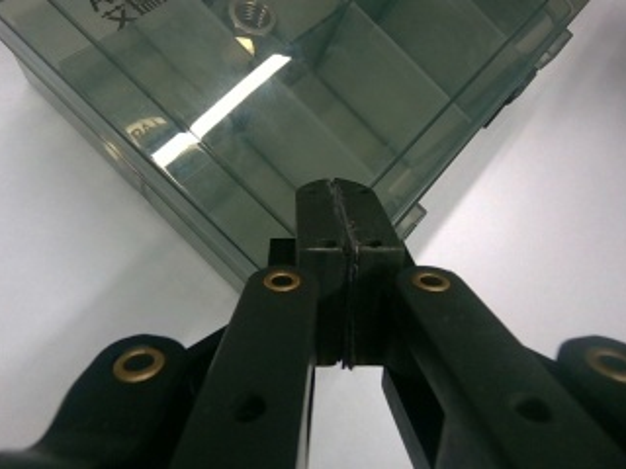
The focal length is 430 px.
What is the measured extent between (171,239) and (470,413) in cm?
12.5

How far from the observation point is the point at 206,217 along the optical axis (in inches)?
4.58

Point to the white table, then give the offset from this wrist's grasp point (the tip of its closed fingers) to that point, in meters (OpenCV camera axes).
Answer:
(4, 294), offset (-0.105, 0.017, 0.019)

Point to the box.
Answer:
[278, 108]

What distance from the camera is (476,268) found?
0.638 feet

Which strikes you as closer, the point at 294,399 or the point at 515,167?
the point at 294,399

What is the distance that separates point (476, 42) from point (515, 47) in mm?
17

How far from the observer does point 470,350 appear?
6.2 cm

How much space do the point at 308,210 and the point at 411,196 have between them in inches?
2.09

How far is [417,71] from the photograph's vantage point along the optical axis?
0.159m

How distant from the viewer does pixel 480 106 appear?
16.6 cm

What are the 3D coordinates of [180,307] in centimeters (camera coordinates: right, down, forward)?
(-4.6, 2.6, 14.8)

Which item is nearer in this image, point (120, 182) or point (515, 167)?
point (120, 182)

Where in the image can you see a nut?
[249, 12]

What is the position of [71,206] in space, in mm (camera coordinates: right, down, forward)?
(-84, -10, 145)

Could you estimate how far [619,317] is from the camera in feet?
0.704

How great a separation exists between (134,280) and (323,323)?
86 millimetres

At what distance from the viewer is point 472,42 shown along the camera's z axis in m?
0.186

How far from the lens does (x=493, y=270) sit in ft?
0.647

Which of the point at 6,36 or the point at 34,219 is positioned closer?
the point at 6,36
